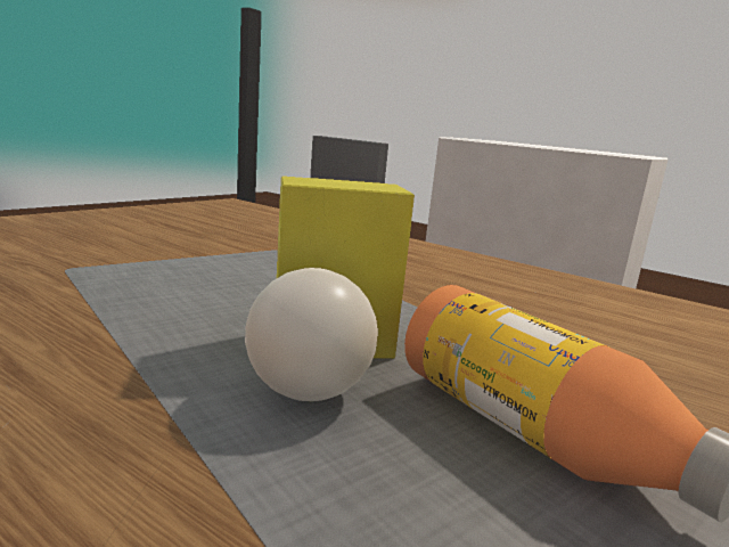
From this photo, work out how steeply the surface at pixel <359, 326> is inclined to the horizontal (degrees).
64 deg

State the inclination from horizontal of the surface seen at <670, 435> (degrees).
51 deg

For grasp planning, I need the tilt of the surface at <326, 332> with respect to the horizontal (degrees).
64 deg

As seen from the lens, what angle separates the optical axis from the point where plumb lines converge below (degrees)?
74 deg

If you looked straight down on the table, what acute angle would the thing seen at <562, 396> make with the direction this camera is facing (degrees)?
38 deg

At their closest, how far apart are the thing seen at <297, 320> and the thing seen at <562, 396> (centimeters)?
2 cm

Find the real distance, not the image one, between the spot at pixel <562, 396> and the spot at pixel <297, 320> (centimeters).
12 cm

